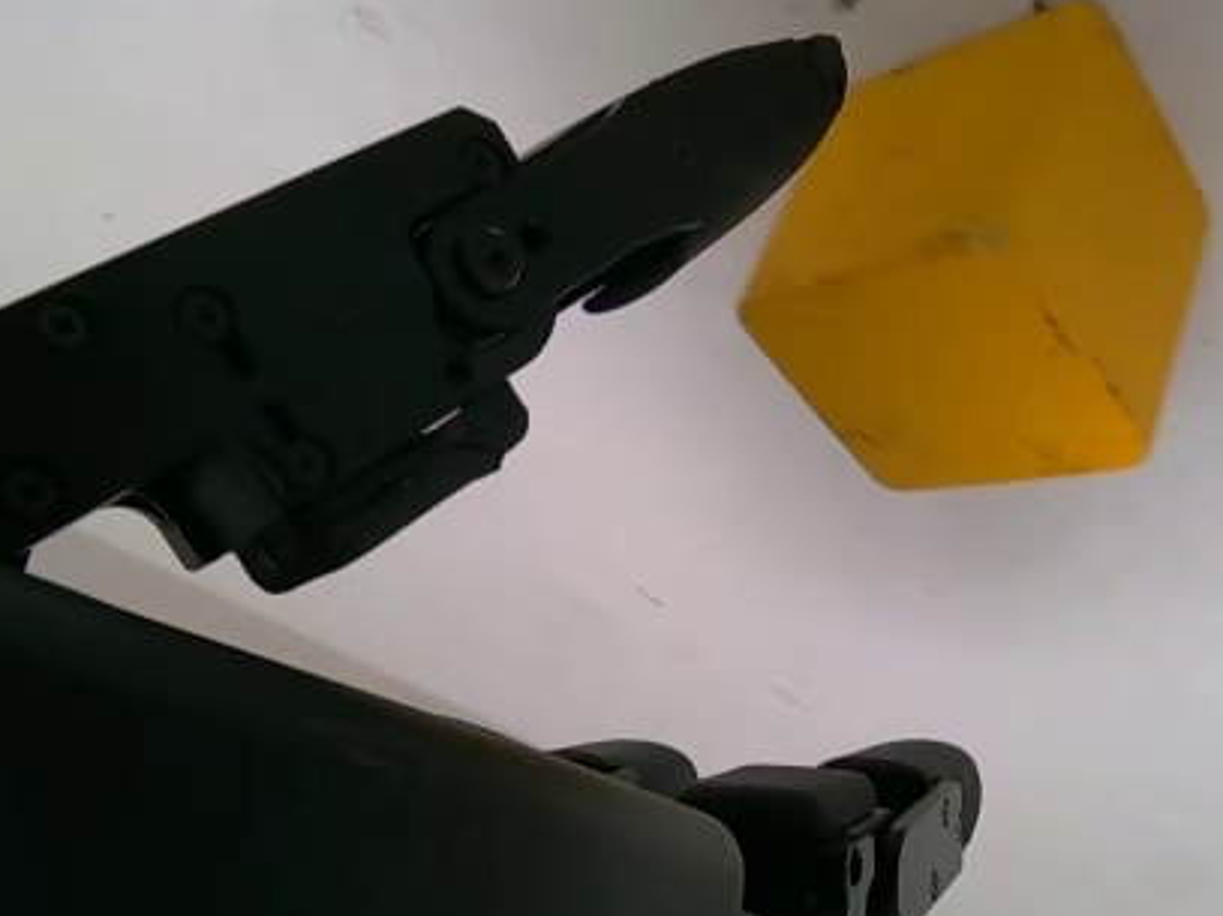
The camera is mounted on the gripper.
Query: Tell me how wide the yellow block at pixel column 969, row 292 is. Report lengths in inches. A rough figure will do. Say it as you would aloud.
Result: three inches
